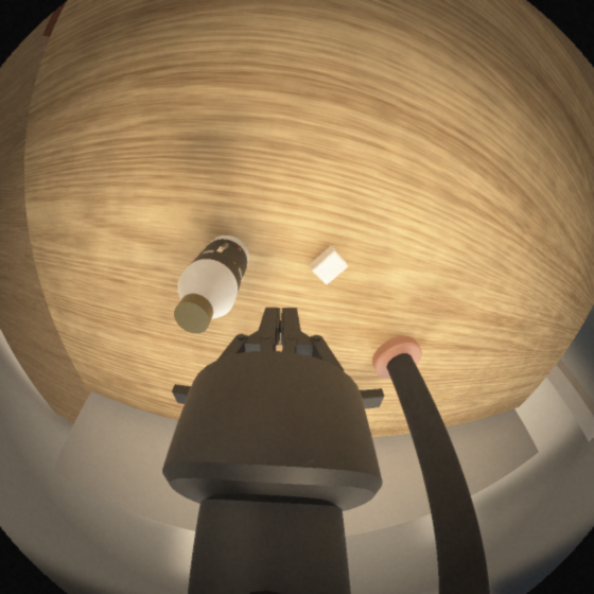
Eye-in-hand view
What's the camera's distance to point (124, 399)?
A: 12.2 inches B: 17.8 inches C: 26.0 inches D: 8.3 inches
B: 17.8 inches
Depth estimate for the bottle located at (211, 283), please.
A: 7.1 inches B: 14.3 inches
A: 7.1 inches
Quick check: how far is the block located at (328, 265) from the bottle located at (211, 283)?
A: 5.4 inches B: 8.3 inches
A: 5.4 inches
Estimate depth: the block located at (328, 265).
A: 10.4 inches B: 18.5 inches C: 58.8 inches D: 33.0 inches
A: 10.4 inches
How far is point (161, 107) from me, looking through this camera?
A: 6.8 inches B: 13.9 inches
A: 6.8 inches
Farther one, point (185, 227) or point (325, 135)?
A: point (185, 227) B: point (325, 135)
A: point (185, 227)
